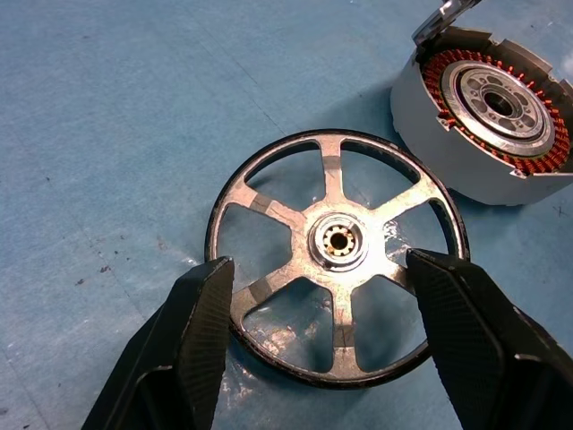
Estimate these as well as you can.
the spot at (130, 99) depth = 144 millimeters.
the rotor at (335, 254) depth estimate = 112 millimeters.
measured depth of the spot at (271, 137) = 155 millimeters.
